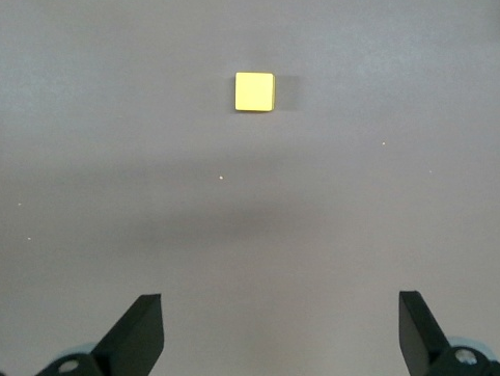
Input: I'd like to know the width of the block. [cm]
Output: About 5.5 centimeters, judging by the image.
